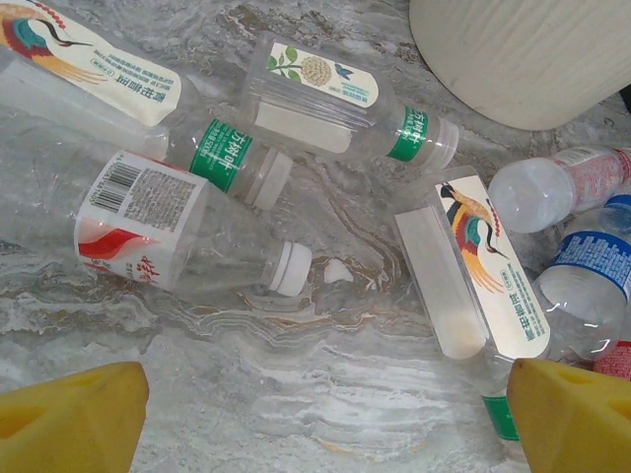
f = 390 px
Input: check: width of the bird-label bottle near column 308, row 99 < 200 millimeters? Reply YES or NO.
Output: YES
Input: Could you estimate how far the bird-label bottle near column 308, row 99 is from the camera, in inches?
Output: 10 inches
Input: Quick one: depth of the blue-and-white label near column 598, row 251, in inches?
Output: 11 inches
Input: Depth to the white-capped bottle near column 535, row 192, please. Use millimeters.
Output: 277 millimeters
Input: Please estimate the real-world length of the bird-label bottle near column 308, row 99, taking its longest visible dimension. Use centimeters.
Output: 16 centimeters
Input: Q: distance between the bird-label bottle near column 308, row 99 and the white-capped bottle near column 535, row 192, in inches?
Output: 7 inches
